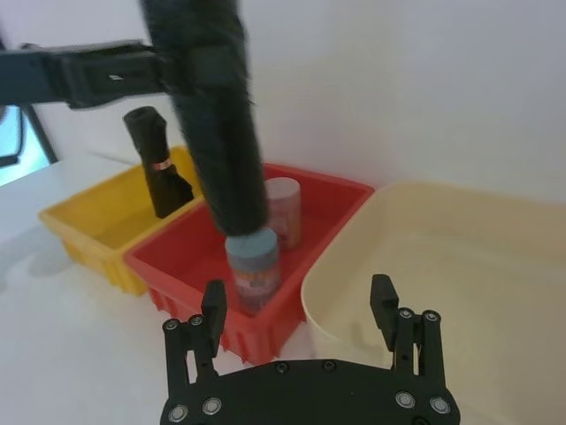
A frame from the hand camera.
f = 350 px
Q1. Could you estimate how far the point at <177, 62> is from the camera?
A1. 0.155 m

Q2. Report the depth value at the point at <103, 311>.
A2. 0.393 m

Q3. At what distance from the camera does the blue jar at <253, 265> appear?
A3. 0.319 m

